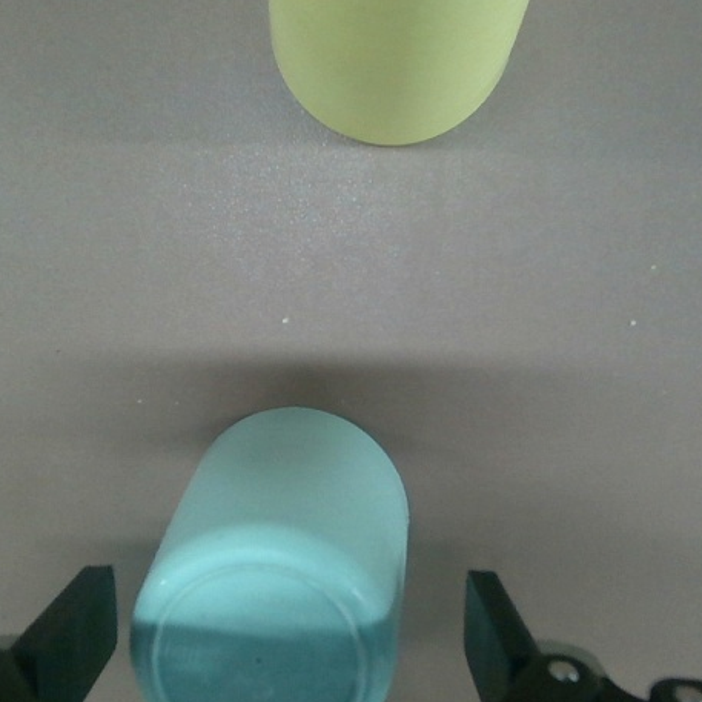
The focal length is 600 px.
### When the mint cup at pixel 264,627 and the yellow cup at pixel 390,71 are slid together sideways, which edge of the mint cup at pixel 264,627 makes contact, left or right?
right

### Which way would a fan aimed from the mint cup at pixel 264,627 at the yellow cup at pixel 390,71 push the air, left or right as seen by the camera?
right

